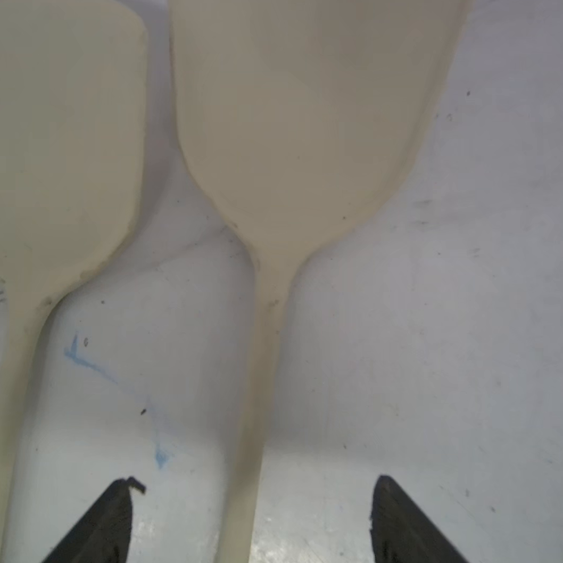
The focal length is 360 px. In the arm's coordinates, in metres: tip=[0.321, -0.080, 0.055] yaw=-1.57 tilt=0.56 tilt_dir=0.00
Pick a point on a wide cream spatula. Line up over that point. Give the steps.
Wide cream spatula: at (8, 60)
Where the gripper would land: (238, 438)
Error right in the picture ≈ -0.069 m
Error up in the picture ≈ 0.117 m
Picture right, in the arm's axes = (cos(yaw), sin(yaw)) = (cos(-1.57), sin(-1.57)) = (0.001, -1.000)
Picture up, in the arm's axes = (-sin(yaw), cos(yaw)) = (1.000, 0.001)
Move = error right × picture right + error up × picture up = -0.069 × (0.001, -1.000) + 0.117 × (1.000, 0.001) = (0.117, 0.069) m
Goal = tip + move = (0.321, -0.080) + (0.117, 0.069) = (0.438, -0.011) m
Length of the move = √(0.117² + 0.069²) = 0.136 m
Lined up already (within 0.02 m)? 0.136 ≥ 0.02, so no
